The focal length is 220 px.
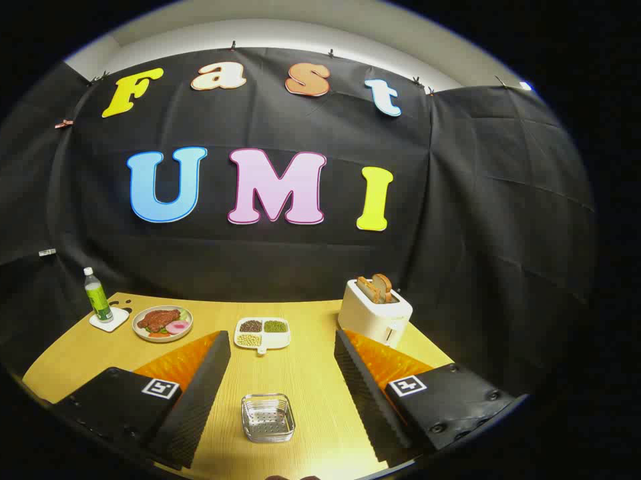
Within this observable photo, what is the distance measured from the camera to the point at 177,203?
2.040 feet

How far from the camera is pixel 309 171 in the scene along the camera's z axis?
0.745 metres

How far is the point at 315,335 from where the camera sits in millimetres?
577

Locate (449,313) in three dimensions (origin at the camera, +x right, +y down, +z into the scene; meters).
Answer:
(0.646, 0.389, 0.881)

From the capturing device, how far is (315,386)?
0.363m

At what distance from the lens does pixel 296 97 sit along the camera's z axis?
687 millimetres

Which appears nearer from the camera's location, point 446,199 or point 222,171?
point 222,171

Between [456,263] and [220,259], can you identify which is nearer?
[220,259]

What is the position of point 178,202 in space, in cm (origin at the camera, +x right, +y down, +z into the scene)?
(-47.5, -15.6, 62.3)

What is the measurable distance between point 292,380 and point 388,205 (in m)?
0.799

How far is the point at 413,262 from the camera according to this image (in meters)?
1.036

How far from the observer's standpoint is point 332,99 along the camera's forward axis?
73.7 cm

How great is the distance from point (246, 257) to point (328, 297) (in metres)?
0.382

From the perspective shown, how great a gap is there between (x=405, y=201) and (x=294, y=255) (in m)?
0.561

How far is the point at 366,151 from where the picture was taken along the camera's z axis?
2.676 feet

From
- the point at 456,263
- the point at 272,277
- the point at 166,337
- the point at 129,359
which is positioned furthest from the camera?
the point at 456,263

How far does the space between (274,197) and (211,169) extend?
0.801 feet
